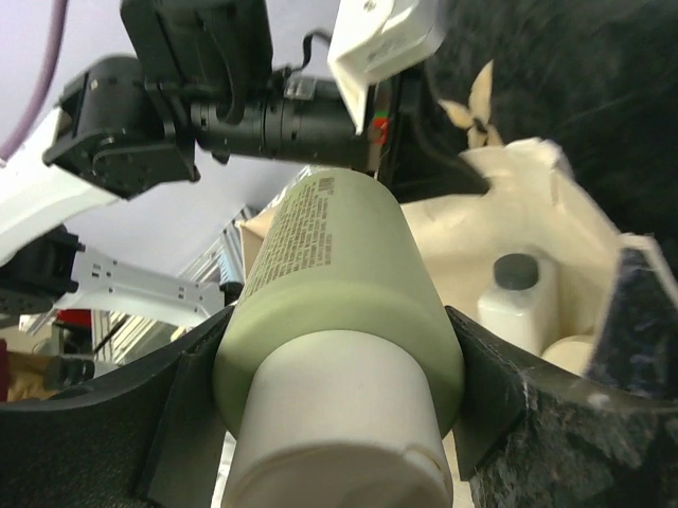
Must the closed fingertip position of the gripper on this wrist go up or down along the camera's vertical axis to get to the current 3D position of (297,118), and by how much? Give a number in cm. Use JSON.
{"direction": "up", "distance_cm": 10.3}

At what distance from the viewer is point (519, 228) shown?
33.7 cm

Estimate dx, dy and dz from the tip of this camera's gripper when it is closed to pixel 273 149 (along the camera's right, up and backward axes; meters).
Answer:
(-0.043, 0.088, -0.114)

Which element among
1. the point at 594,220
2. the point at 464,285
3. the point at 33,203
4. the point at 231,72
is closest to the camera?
the point at 231,72

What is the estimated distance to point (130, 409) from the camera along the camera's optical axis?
0.067 m

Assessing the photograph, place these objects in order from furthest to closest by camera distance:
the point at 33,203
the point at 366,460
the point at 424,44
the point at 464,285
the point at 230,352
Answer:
1. the point at 464,285
2. the point at 33,203
3. the point at 424,44
4. the point at 230,352
5. the point at 366,460

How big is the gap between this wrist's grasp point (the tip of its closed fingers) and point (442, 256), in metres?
0.270

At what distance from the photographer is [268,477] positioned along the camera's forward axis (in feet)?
0.250

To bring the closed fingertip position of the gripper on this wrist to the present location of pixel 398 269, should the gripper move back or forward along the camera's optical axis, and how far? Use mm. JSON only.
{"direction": "back", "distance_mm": 35}

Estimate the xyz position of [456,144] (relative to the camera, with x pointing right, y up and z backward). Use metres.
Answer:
(0.078, 0.079, -0.285)

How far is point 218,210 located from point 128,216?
6.71 inches

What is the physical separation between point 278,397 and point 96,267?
45.3 centimetres

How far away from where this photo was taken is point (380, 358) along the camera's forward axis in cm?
9.4

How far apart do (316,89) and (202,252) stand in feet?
2.426

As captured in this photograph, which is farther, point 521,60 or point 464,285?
point 464,285

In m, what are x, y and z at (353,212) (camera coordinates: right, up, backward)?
(0.004, 0.016, -0.144)

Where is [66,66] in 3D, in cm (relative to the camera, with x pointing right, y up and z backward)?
(-39.9, 27.9, -59.2)

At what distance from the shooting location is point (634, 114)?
0.895ft

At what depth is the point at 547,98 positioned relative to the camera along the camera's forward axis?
336 millimetres

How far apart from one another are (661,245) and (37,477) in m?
0.337

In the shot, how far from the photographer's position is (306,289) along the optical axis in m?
0.100

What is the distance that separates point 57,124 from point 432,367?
0.283 m

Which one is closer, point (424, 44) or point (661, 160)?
point (424, 44)

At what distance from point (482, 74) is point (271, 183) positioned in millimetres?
548

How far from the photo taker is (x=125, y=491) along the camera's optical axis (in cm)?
6.8

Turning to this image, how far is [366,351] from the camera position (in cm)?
9.5

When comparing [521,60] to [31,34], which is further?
[31,34]
